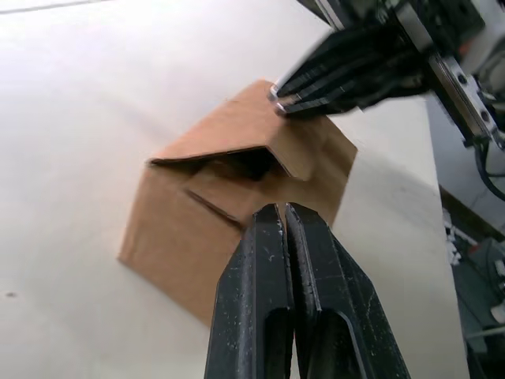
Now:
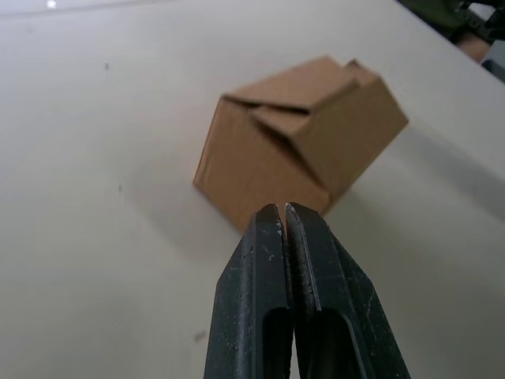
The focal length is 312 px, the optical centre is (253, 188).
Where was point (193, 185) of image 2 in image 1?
[119, 262]
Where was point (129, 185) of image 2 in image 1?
[26, 283]
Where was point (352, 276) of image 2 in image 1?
on the gripper
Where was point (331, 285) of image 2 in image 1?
on the gripper
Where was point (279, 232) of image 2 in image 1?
on the gripper
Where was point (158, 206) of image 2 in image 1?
[77, 305]
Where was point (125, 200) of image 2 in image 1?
[23, 310]
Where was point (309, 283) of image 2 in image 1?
on the gripper
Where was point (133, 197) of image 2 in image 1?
[36, 300]
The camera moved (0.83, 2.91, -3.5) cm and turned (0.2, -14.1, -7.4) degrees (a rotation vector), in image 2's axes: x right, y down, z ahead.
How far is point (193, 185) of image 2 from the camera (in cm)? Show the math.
Match in image 1: (119, 262)
Lens distortion: small
With the camera's turn undone = (119, 262) rotated by (-0.2, 14.1, 7.4) degrees = (195, 246)
Shift in y = 246 - 185 = 61 px
Pixels from centre = 246 - 188 = 58 px
Depth = (focal length * move down - pixels from centre * move ahead) / shift = (312 * 2.91 - 58 * (-3.5)) / 61 = (907.92 - (-203)) / 61 = 1110.92 / 61 = 18.2 cm
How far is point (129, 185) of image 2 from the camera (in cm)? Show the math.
Match in image 1: (26, 283)
Lens distortion: small
With the camera's turn undone = (26, 283) rotated by (-0.2, 14.1, 7.4) degrees = (119, 250)
Shift in y = 250 - 185 = 65 px
Pixels from centre = 250 - 188 = 62 px
Depth = (focal length * move down - pixels from centre * move ahead) / shift = (312 * 2.91 - 62 * (-3.5)) / 65 = (907.92 - (-217)) / 65 = 1124.92 / 65 = 17.3 cm
